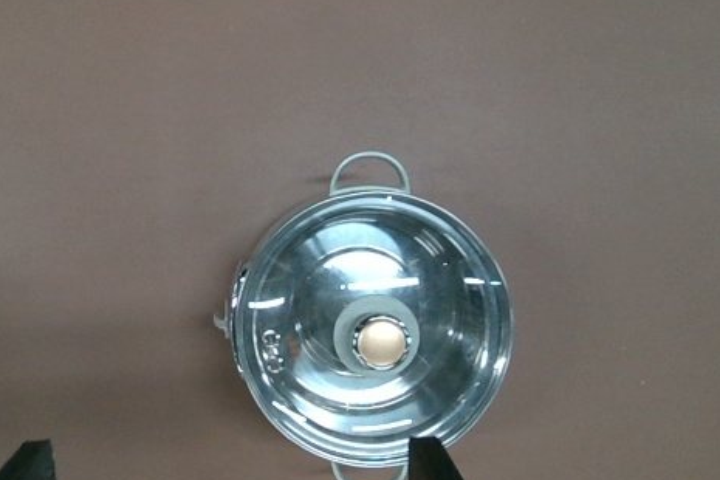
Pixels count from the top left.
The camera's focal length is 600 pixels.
<question>Forward distance along the gripper's axis, fingertips to the pot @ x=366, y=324 in centimetres? Digits only.</question>
<answer>31.3</answer>
<question>Where is the pot left-right relative to the gripper fingers, and how far in centimetres?</question>
<answer>right: 9.0</answer>
